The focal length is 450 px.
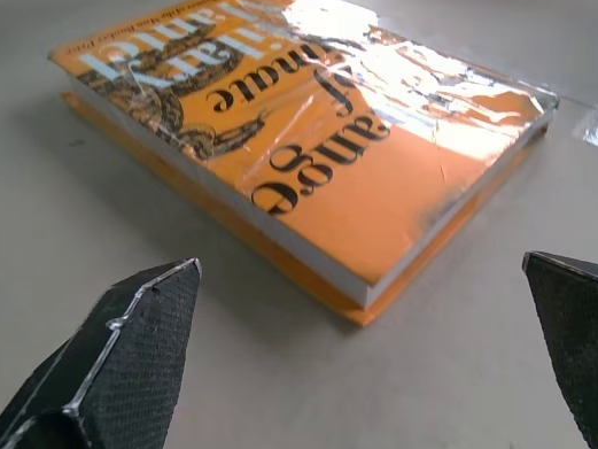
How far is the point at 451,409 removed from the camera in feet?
0.457

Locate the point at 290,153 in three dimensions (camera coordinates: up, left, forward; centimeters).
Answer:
(2.9, 0.3, 18.3)

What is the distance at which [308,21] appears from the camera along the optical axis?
0.263m

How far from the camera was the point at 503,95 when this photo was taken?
207 millimetres

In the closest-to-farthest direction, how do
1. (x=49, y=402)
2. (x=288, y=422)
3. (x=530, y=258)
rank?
(x=49, y=402)
(x=530, y=258)
(x=288, y=422)

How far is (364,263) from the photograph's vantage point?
0.484 ft

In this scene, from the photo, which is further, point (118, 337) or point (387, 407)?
point (387, 407)

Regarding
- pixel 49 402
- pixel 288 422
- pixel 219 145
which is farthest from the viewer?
pixel 219 145

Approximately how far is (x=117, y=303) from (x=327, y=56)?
7.61 inches

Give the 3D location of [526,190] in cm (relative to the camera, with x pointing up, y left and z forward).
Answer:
(1.6, -10.5, 20.4)

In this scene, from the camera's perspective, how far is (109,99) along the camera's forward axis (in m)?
0.217

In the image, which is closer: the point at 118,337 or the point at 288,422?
the point at 118,337

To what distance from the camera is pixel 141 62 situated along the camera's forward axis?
23.6 cm

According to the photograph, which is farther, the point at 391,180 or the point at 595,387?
the point at 391,180

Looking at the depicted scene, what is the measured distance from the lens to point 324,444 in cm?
13.3

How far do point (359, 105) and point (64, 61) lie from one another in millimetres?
159

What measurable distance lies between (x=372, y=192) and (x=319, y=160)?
0.027 m

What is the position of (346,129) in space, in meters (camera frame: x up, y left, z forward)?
(0.041, -0.020, 0.192)

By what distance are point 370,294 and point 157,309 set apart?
0.287ft

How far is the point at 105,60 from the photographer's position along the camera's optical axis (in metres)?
0.239

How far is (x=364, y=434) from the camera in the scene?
0.136m

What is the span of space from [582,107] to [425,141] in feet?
0.413

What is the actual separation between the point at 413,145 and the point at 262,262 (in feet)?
0.254
